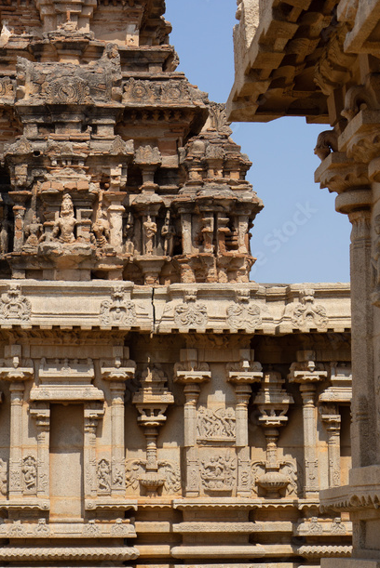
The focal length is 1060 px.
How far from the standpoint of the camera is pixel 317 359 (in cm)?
1713

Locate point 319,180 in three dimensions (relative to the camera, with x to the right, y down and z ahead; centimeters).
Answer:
(110, -88, 903)

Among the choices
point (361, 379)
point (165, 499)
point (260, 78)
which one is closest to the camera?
point (361, 379)

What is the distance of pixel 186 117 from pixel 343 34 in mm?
16921

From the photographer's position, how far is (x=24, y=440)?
16440mm

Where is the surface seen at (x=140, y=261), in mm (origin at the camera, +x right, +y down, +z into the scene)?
(-1108, -497, 23462)

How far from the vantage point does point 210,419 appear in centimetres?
1692

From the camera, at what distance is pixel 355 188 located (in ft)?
28.2

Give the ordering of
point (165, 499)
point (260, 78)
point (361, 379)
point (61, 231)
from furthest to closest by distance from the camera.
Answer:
point (61, 231)
point (165, 499)
point (260, 78)
point (361, 379)

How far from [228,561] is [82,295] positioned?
481 centimetres

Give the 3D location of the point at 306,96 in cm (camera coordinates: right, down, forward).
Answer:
(113, -182, 1026)

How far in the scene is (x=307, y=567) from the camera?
54.2ft

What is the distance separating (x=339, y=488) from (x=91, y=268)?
12689mm

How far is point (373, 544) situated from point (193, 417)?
922 cm

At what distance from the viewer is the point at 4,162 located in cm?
2406

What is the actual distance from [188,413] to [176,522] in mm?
1745

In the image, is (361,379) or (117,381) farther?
(117,381)

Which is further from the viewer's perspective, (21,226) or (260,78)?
(21,226)

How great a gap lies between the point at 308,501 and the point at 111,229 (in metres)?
8.53

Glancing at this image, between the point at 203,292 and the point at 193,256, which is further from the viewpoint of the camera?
the point at 193,256

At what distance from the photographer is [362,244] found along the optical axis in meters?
8.41

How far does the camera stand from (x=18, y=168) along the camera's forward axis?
23.3m

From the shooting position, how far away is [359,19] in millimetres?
6277
